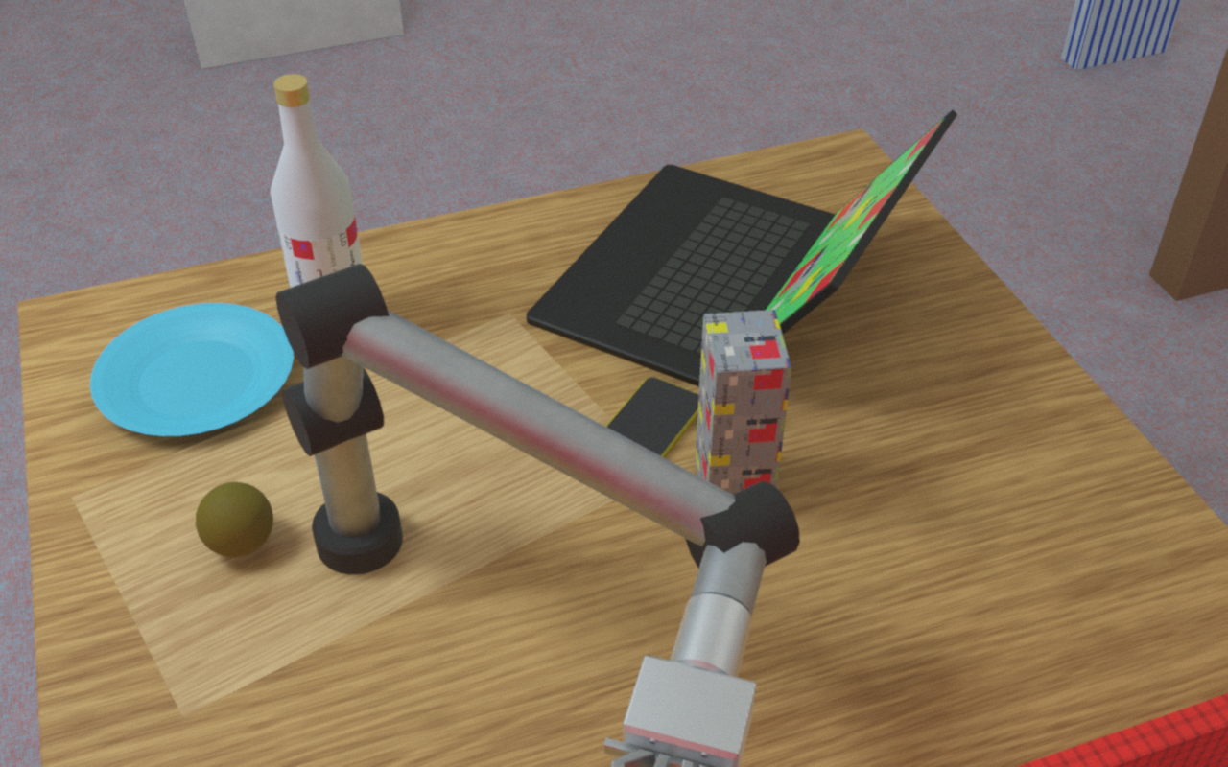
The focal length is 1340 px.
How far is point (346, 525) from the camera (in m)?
1.16
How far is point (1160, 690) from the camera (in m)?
1.09
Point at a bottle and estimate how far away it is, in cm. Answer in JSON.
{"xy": [310, 194], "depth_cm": 126.6}
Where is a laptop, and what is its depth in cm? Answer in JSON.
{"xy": [713, 262], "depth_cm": 149.2}
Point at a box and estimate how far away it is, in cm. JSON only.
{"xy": [742, 399], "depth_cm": 112.6}
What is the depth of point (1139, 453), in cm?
129.2
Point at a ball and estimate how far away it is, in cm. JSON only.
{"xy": [234, 520], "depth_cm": 115.5}
